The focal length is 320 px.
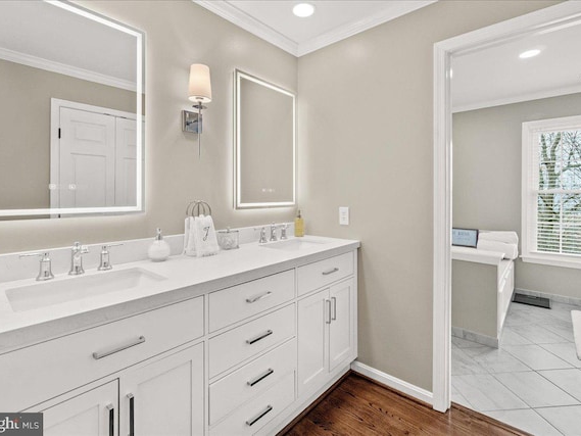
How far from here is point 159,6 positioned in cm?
174

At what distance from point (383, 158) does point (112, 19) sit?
166cm

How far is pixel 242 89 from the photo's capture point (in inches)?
85.7

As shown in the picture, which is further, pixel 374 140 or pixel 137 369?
pixel 374 140

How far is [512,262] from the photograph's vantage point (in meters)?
3.58

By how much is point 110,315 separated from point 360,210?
64.6 inches

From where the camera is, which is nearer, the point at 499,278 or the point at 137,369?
the point at 137,369

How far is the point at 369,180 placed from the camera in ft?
7.10

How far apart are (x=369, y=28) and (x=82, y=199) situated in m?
1.99

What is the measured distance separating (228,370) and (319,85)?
203 centimetres

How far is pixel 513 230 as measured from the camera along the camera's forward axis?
395 cm

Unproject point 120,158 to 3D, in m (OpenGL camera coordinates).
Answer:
(-0.84, 0.30, -1.62)

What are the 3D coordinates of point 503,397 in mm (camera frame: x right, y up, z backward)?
(1315, -1106, -1934)

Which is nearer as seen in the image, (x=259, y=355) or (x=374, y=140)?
(x=259, y=355)

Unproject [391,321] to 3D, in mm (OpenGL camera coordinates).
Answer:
(663, -675, -2076)

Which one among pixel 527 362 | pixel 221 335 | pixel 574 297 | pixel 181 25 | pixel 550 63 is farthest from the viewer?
pixel 574 297

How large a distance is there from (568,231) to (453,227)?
123 centimetres

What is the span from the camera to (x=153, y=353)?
111cm

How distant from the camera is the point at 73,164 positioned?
57.8 inches

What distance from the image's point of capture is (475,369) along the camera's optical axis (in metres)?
2.26

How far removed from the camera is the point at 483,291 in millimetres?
2562

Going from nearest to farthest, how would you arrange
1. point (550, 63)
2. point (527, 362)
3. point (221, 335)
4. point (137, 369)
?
point (137, 369) < point (221, 335) < point (527, 362) < point (550, 63)

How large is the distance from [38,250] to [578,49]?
159 inches
